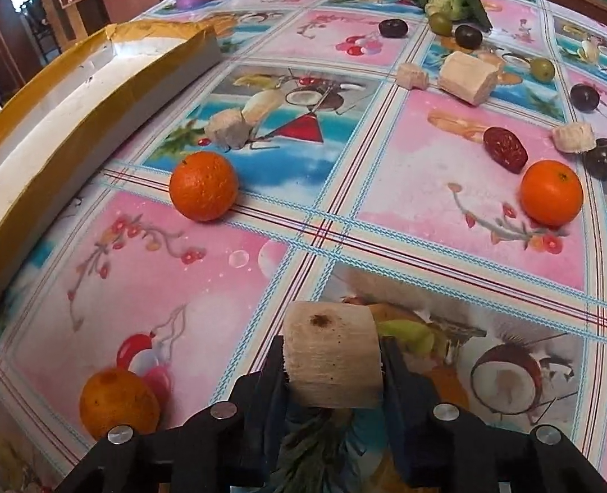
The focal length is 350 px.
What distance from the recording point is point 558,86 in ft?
0.742

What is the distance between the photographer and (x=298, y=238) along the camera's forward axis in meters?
0.161

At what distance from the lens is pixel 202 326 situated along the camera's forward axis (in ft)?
0.463

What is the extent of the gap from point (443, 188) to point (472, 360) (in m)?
0.091

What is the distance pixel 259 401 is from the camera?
0.083 metres

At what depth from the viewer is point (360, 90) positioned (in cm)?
22.3

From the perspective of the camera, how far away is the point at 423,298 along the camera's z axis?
137 mm

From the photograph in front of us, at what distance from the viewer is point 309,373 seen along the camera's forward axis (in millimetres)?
97

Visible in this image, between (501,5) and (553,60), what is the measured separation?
13.5cm

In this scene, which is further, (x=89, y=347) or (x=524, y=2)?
(x=524, y=2)

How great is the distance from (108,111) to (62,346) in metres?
0.151

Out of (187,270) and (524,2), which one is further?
(524,2)

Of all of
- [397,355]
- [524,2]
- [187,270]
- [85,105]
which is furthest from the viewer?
[524,2]

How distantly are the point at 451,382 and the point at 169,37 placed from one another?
0.360 metres

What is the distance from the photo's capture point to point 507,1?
1.035 ft

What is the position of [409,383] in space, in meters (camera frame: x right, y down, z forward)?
(0.029, 0.038, 0.087)

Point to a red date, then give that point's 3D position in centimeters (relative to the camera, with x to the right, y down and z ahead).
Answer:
[504,150], at (11.2, -5.5, 16.5)

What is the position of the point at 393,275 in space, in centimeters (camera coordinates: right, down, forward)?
(3.9, 1.2, 14.5)
